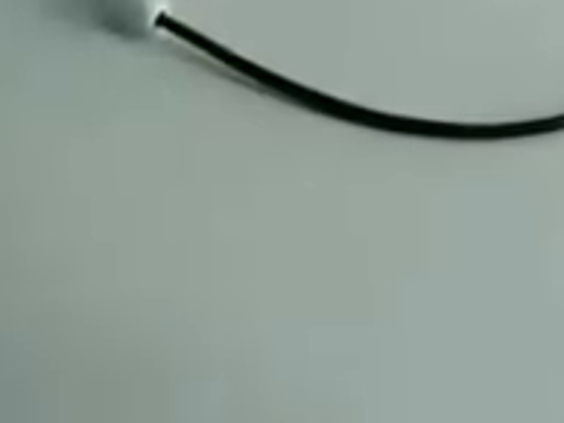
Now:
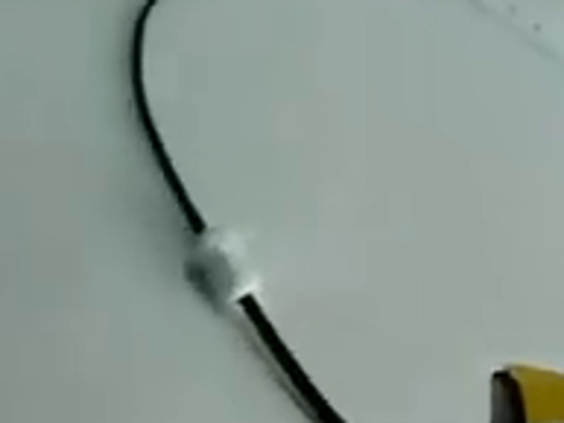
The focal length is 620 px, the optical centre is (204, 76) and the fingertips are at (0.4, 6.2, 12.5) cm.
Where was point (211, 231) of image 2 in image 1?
out of view
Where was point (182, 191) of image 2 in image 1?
out of view
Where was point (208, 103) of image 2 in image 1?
out of view
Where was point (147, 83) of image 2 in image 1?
out of view
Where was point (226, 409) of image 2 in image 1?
[181, 107]
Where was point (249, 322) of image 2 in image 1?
[174, 37]
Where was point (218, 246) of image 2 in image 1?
out of view
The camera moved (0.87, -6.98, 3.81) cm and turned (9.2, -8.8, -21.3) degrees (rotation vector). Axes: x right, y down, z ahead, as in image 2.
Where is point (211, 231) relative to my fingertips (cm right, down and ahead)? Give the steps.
Same point in image 1: out of view, so can't triangulate
Depth by eye ≈ 25.5 cm
Right of the camera ≈ 0.3 cm
Down from the camera ≈ 6.6 cm
Offset = (right, down, depth) - fingertips = (0.3, 6.6, 25.5) - (0.4, 6.2, 12.5) = (-0.1, 0.4, 13.0) cm
Between the fingers? no
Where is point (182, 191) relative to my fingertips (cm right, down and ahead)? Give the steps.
Same point in image 1: out of view, so can't triangulate
Depth by eye ≈ 28.2 cm
Right of the camera = (x - centre x) * depth / focal length = (182 - 204) * 28.2 / 620 = -1.0 cm
Down from the camera = (y - centre y) * depth / focal length = (191 - 76) * 28.2 / 620 = 5.2 cm
Offset = (right, down, depth) - fingertips = (-1.0, 5.2, 28.2) - (0.4, 6.2, 12.5) = (-1.4, -1.0, 15.7) cm
Between the fingers? no
